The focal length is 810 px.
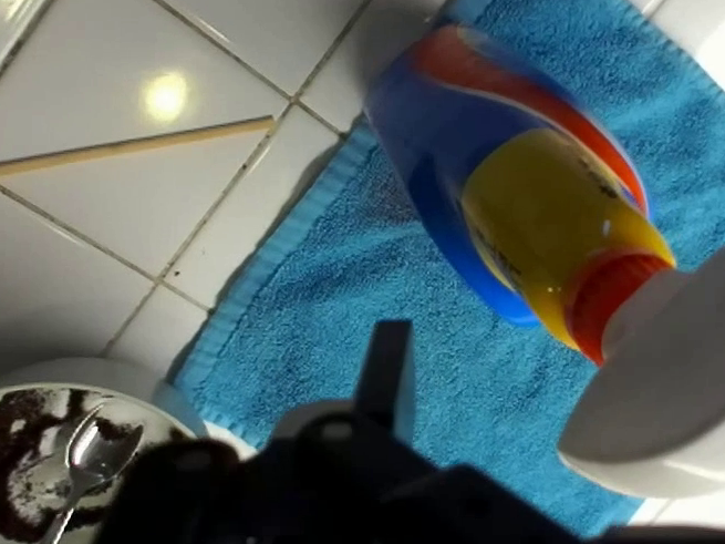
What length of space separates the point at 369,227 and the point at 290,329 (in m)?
0.065

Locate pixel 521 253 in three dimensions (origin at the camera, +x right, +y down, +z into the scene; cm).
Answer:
(4.6, -0.5, 22.9)

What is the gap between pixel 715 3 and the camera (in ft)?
1.254

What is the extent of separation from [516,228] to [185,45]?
0.206 metres

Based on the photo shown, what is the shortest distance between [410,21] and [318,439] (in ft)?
0.971

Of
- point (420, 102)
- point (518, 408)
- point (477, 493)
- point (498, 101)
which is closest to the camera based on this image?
point (477, 493)

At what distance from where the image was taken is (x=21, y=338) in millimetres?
419

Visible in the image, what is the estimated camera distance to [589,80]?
1.268 ft

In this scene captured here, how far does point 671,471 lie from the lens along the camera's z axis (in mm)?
152

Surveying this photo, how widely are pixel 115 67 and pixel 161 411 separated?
0.498 ft

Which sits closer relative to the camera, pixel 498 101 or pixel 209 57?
pixel 498 101

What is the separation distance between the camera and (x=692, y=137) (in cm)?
40.3

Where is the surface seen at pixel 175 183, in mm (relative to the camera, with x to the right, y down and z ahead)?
(-86, -42, 396)

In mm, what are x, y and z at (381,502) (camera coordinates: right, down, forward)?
(2, 27, 97)

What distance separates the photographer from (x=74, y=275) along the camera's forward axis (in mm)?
409

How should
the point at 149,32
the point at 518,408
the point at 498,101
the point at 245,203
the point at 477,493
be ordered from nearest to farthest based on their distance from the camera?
the point at 477,493 → the point at 498,101 → the point at 149,32 → the point at 245,203 → the point at 518,408

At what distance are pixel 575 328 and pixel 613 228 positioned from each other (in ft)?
0.098

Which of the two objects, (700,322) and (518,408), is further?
(518,408)

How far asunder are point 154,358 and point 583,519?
27.4 cm

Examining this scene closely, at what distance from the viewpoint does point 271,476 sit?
11.7cm

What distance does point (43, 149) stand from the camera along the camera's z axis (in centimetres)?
38.5

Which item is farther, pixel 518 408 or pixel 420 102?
pixel 518 408

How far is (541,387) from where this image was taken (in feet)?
1.496
